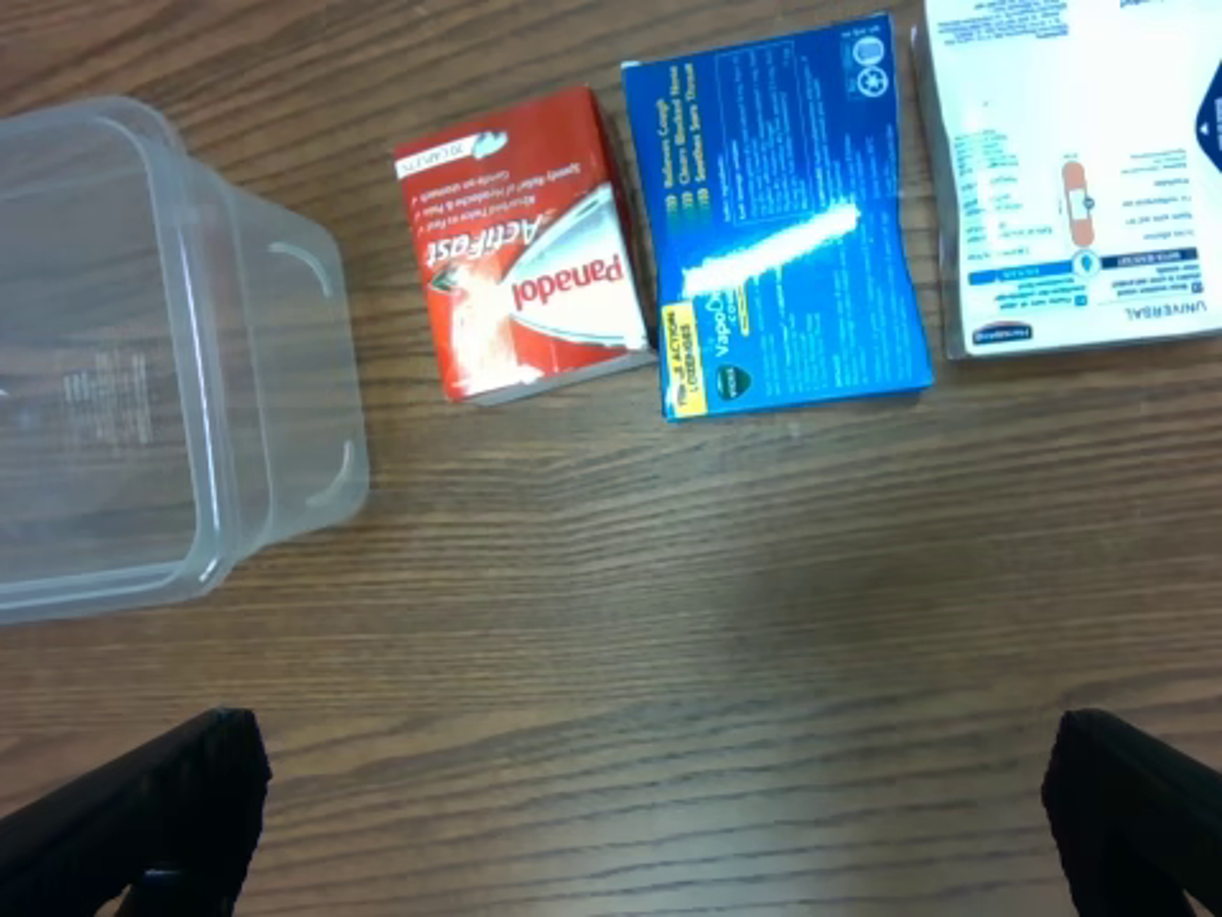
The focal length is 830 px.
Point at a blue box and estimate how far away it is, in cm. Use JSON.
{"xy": [762, 118], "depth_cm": 24.8}
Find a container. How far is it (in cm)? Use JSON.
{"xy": [100, 408], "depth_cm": 33.2}
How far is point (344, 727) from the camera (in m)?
0.318
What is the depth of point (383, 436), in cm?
30.9
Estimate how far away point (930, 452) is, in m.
0.272
